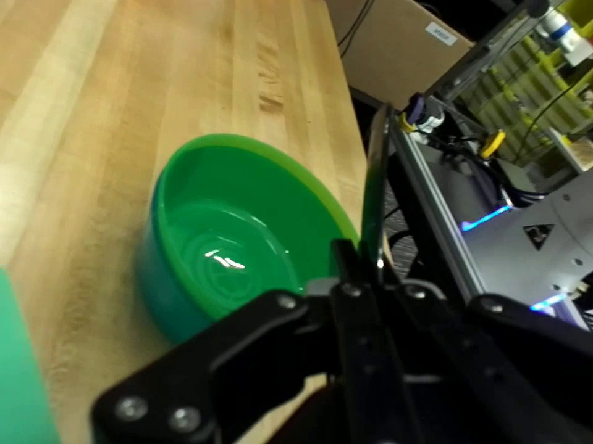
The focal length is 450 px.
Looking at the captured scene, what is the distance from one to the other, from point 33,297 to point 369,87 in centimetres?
119.9

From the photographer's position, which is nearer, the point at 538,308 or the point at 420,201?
the point at 538,308

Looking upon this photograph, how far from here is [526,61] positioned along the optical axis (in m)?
3.509

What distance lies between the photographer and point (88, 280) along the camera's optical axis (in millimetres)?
213

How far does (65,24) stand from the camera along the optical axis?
308 millimetres

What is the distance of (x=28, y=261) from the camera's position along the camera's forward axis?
20.1 cm

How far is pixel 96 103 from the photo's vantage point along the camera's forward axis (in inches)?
11.15

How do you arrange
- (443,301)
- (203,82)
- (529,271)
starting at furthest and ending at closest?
(529,271) → (203,82) → (443,301)

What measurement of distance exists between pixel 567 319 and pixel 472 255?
9.22 inches

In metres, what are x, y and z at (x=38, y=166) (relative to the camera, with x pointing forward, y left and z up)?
(0.233, 0.136, 0.029)

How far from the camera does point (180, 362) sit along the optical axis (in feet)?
0.309

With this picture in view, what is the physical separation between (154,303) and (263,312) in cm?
11.2

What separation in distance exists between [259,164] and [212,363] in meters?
0.174

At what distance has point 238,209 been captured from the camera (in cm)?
26.9

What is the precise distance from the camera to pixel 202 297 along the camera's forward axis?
178 millimetres

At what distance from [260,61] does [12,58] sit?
0.781 ft

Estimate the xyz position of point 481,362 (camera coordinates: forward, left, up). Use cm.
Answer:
(9.3, -3.7, -2.8)

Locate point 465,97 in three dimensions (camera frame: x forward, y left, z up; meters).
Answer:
(3.949, -1.441, 1.067)

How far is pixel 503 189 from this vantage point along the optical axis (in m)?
0.884

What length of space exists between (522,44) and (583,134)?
987mm

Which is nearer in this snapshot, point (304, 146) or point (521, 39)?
point (304, 146)

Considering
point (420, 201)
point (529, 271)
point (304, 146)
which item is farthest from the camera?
point (420, 201)

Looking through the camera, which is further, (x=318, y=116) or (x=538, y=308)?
(x=538, y=308)
